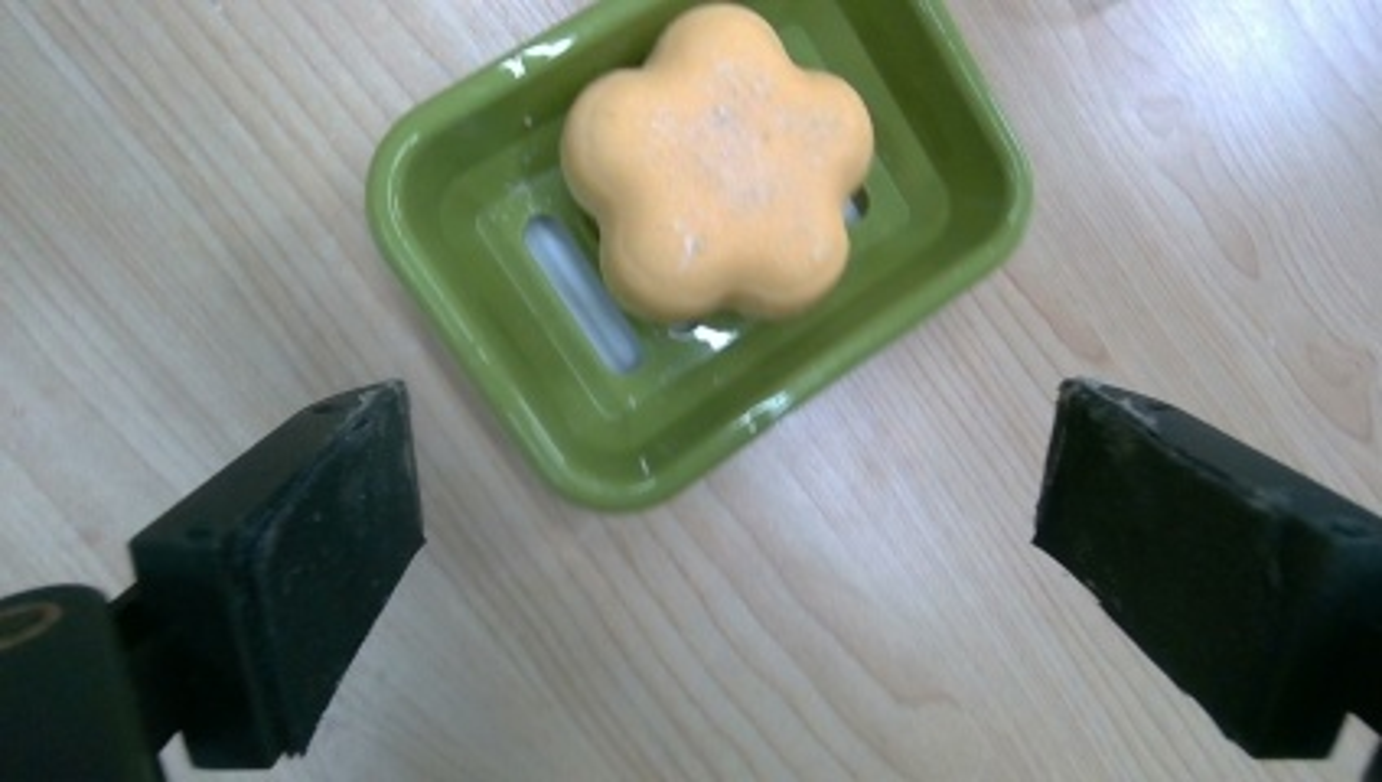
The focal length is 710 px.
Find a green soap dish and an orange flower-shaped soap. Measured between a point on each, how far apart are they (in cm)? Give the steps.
Green soap dish: pixel (474, 229), depth ≈ 14.9 cm
Orange flower-shaped soap: pixel (718, 161), depth ≈ 12.5 cm
Gap across the image ≈ 5.1 cm
Depth gap = 14.9 − 12.5 = 2.4 cm
Distance = √(gap across the image² + depth gap²) = √(5.1² + 2.4²) = 5.6 cm
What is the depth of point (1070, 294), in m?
0.197
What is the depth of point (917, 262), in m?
0.150
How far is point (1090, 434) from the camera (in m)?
0.085
